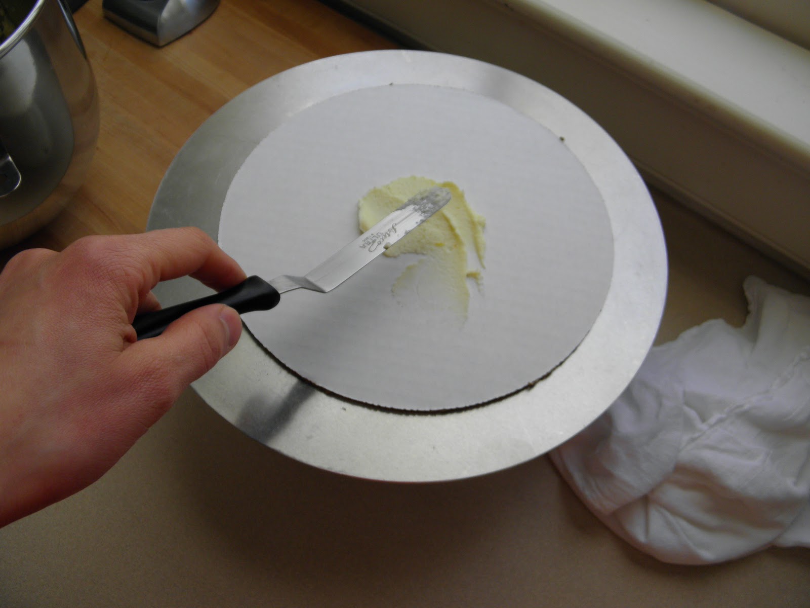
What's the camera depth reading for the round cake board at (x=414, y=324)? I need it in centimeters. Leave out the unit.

42.1

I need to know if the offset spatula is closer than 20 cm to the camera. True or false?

False.

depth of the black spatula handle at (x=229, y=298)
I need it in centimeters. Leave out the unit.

36.3

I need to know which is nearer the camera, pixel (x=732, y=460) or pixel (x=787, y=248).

pixel (x=732, y=460)

